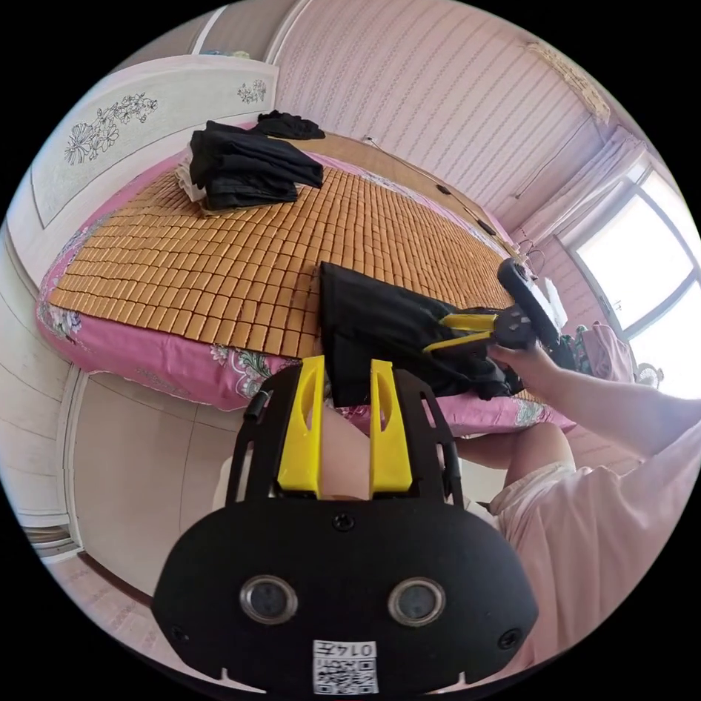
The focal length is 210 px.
Between point column 201, row 362 and point column 528, row 411, which is at greater depth?
[A] point column 201, row 362 [B] point column 528, row 411
Answer: B
Would you say point column 387, row 246 is behind point column 384, row 294, depth-wise, from the camera's view?
[A] No [B] Yes
Answer: B
please estimate depth for point column 215, row 240
[A] 2.43 m [B] 0.63 m [C] 1.23 m [D] 0.32 m
Answer: D
Say the depth of point column 396, row 378.
[A] 0.32 m [B] 0.57 m [C] 0.10 m [D] 0.18 m
Answer: C
